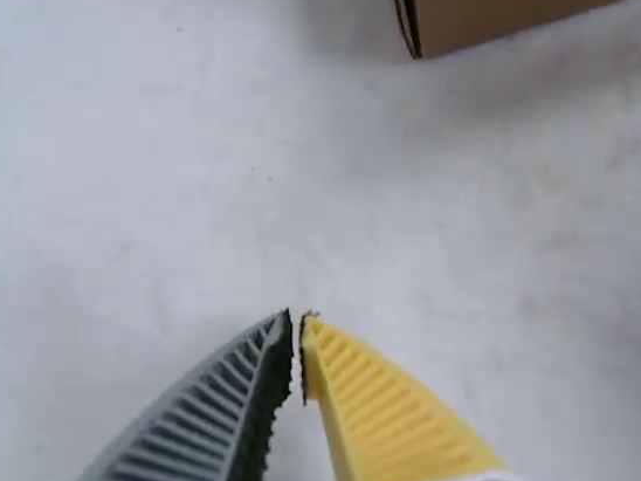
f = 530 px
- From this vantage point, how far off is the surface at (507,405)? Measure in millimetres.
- ~142 millimetres
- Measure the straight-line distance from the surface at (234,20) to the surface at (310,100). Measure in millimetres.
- ~49 millimetres
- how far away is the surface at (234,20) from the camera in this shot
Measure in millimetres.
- ~198 millimetres
